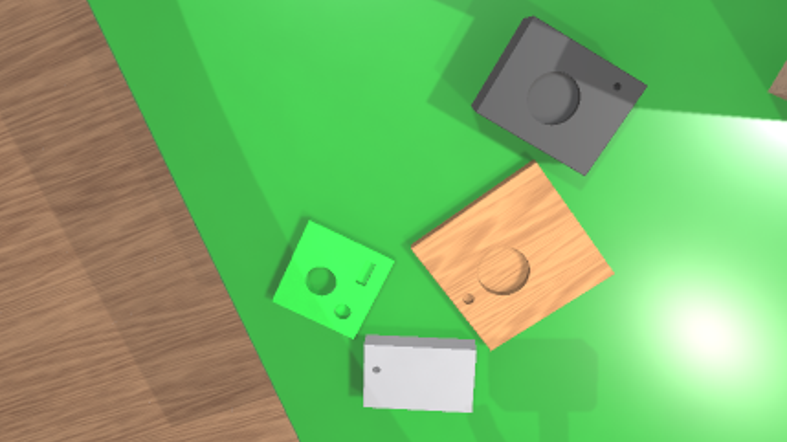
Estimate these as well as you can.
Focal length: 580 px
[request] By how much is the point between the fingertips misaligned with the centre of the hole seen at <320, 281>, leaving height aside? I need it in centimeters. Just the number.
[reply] 7.5
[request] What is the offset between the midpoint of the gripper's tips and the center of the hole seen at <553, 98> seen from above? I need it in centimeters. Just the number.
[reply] 10.6
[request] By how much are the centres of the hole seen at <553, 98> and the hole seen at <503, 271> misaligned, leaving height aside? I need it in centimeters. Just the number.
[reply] 11.1
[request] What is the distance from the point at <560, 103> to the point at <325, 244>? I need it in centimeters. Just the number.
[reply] 16.5
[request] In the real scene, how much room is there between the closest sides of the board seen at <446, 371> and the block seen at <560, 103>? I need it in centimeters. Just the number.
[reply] 13.2
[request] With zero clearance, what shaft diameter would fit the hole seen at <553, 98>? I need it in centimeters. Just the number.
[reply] 2.8
